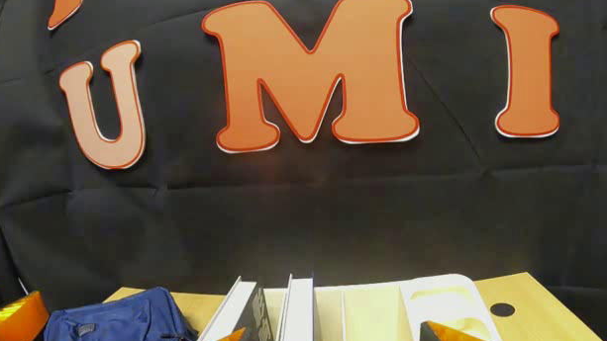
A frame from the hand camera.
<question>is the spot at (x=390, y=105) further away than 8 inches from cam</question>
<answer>Yes</answer>
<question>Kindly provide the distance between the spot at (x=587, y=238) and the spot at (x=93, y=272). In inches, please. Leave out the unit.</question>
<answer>53.5</answer>
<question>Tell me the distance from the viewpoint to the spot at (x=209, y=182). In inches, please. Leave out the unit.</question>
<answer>24.0</answer>
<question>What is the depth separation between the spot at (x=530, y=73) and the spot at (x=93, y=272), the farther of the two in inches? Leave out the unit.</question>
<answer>10.9</answer>
